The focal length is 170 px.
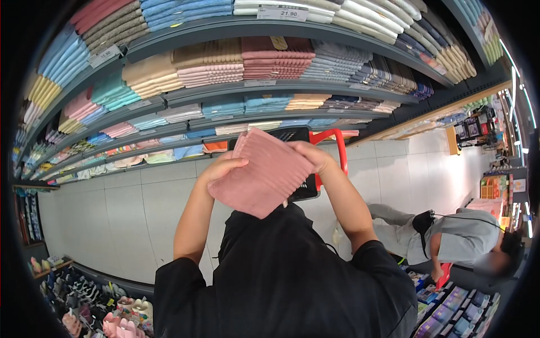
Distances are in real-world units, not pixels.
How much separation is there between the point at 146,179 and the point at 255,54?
1.701m

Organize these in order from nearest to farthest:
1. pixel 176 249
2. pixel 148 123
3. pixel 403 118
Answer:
pixel 176 249, pixel 148 123, pixel 403 118

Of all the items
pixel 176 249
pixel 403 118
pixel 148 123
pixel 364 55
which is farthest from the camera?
pixel 403 118

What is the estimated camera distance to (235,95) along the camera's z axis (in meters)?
0.686

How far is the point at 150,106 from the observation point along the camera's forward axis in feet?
1.504

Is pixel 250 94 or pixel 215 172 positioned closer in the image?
pixel 215 172

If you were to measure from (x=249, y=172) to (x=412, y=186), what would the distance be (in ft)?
8.874

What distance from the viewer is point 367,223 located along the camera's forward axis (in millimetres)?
394

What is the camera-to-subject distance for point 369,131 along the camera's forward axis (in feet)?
4.253

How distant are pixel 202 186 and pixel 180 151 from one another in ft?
3.277

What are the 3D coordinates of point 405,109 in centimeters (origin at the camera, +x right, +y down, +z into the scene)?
(85.5, -42.5, 85.8)

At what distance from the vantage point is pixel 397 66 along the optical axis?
52.0cm

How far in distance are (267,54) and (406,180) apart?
2.587 m

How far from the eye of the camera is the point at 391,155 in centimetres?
196.9

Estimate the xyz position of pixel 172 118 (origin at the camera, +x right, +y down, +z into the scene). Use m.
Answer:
(-0.490, -0.254, 0.674)

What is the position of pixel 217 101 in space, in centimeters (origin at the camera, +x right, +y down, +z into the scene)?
(-25.9, -30.8, 67.5)

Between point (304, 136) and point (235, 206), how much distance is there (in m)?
0.718

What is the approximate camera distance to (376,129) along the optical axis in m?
1.191

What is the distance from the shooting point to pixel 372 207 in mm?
1461

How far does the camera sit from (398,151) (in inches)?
81.28

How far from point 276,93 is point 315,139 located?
1.074 feet

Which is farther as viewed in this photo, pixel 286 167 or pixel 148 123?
pixel 148 123
